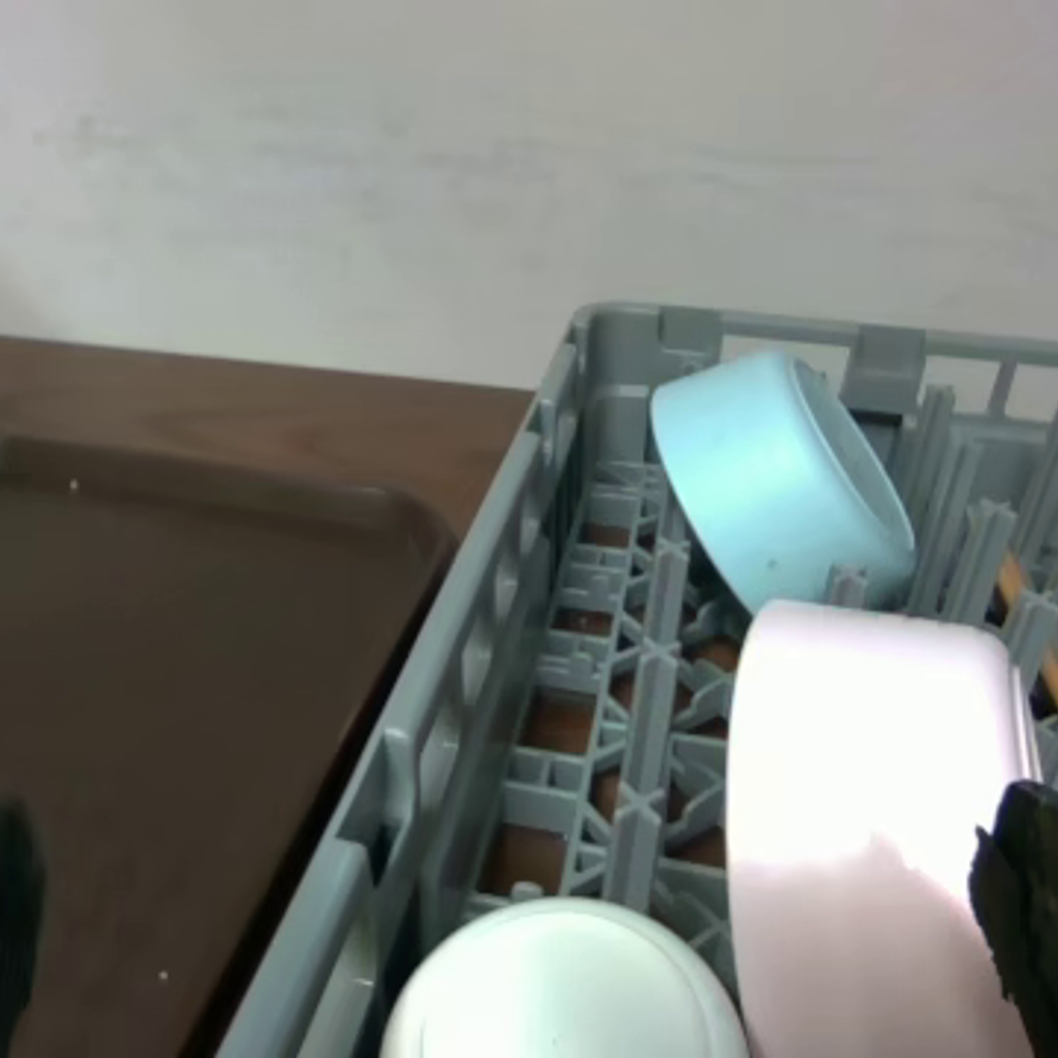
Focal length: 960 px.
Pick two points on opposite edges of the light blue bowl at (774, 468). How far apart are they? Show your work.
Real span: about 8.6 cm
Edges: (721, 367), (827, 579)
Span in the image = sqrt((827 - 721)^2 + (579 - 367)^2) = 237 px
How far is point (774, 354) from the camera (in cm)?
34.6
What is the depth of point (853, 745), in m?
0.18
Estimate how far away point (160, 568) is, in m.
0.44
